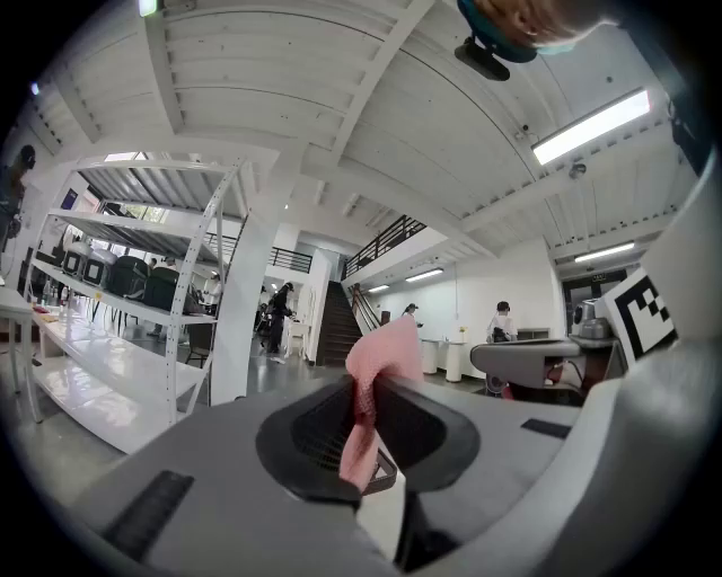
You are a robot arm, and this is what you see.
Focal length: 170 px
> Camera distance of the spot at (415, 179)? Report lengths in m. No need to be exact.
roughly 1.8 m
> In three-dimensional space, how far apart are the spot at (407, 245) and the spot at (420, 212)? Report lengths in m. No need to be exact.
roughly 1.4 m
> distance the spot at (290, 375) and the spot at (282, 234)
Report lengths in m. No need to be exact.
roughly 5.8 m
